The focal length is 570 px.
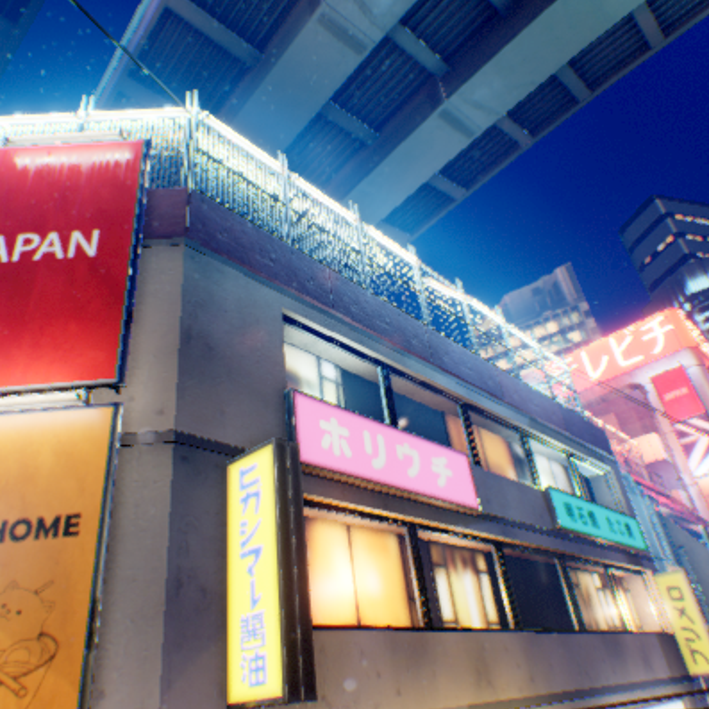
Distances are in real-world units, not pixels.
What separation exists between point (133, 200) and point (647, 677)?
14.6 m

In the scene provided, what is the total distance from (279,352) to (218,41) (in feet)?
47.0

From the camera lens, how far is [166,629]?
5479 millimetres

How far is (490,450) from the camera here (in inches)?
546

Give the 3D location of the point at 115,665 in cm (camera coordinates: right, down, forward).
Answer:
(-223, 288, 528)

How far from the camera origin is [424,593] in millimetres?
8843

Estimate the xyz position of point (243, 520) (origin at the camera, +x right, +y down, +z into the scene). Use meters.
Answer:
(-1.24, 1.83, 6.32)

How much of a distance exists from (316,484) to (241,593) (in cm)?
217

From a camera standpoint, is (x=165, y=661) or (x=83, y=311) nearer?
(x=165, y=661)

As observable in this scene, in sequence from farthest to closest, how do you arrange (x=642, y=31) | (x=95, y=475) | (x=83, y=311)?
(x=642, y=31)
(x=83, y=311)
(x=95, y=475)

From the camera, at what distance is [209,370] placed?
24.0 ft

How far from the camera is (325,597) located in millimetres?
7998

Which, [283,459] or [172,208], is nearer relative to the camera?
[283,459]

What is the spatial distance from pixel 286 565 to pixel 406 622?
13.5ft

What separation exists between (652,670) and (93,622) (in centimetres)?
1353

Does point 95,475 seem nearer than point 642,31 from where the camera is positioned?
Yes

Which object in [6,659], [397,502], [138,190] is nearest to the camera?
[6,659]

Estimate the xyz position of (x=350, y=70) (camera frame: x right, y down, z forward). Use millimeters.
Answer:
(-155, -9130, 18155)

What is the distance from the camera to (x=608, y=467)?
59.5ft

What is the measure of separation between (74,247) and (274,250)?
3140mm

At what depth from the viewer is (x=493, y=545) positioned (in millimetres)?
11792

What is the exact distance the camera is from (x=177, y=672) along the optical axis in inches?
212

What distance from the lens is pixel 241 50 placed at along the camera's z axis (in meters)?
18.4
